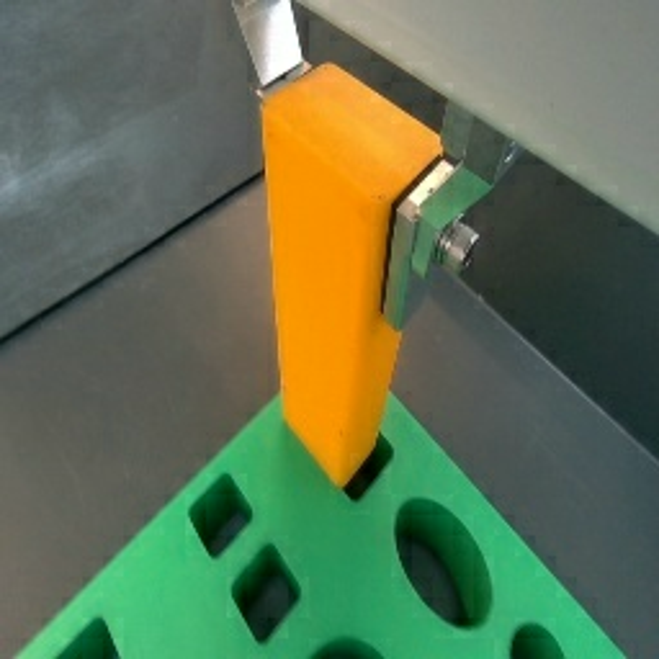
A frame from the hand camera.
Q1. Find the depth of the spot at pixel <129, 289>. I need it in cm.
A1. 35.1 centimetres

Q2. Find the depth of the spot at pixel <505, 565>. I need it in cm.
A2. 20.5 centimetres

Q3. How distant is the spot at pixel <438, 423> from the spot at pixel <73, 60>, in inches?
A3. 15.0 inches

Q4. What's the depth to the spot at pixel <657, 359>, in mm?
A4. 270 millimetres

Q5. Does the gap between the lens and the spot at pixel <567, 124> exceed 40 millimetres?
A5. Yep

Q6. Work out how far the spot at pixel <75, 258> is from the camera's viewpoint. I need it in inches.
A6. 13.6 inches

